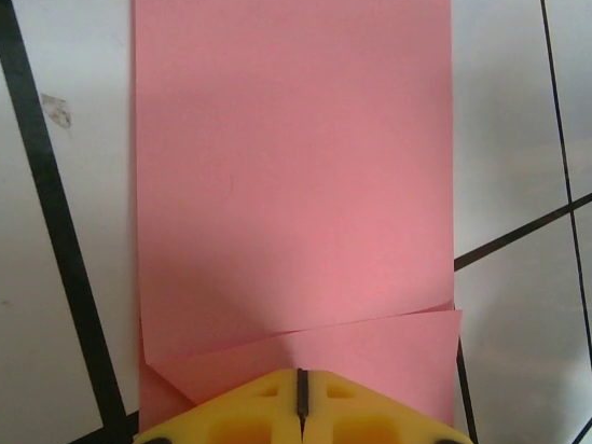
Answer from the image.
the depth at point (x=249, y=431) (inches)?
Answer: 2.8 in
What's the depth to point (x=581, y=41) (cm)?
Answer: 20.8 cm
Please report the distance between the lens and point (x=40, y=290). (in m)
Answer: 0.068 m
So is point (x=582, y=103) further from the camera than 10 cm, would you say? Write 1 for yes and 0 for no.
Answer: 1
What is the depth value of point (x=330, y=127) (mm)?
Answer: 107 mm
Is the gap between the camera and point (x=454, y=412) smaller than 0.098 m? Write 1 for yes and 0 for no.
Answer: 0
